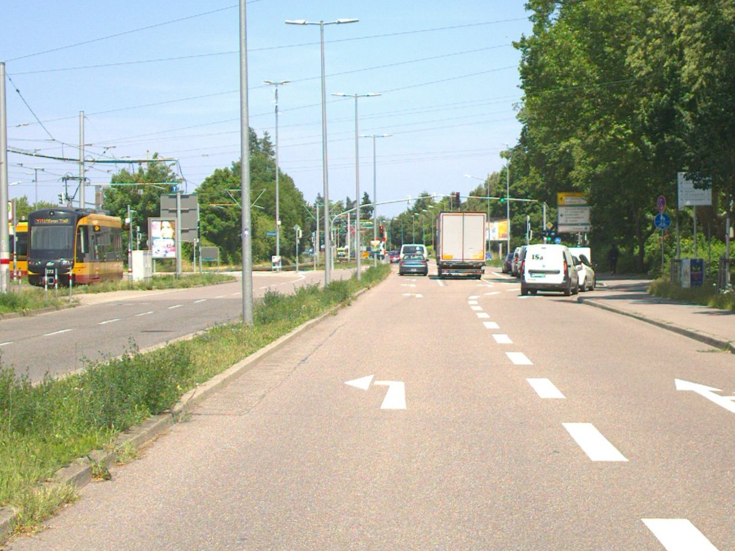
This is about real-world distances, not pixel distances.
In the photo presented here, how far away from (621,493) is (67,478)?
344 cm

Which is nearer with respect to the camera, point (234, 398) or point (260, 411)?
point (260, 411)

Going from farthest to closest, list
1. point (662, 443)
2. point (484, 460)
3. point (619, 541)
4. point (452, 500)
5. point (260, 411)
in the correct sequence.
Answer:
point (260, 411)
point (662, 443)
point (484, 460)
point (452, 500)
point (619, 541)

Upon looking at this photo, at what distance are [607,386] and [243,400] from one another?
15.5 ft

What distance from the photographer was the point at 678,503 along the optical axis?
11.5 meters

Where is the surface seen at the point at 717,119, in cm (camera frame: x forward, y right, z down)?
(6132, 1138, -503)

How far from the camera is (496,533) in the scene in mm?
10231

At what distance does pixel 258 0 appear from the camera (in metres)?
32.5

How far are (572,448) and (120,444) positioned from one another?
3.53 metres

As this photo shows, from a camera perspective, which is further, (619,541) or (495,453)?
(495,453)

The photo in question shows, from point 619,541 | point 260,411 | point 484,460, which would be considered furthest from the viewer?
point 260,411

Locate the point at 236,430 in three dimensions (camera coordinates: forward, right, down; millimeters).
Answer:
(16021, -1111, 1300)

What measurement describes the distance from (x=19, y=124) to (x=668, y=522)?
49.1 metres

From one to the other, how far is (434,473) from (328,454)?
1.43 m

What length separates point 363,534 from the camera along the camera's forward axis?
10.2 m

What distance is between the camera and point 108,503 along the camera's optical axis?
449 inches

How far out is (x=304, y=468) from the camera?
1329 cm

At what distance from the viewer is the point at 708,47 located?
64745 millimetres

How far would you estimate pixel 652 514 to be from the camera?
1097 centimetres

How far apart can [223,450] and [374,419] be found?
2897mm

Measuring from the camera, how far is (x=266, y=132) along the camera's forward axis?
32481mm

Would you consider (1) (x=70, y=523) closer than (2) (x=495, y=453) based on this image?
Yes

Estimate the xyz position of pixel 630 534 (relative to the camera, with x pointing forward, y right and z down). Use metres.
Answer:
(10.20, 1.42, 1.39)
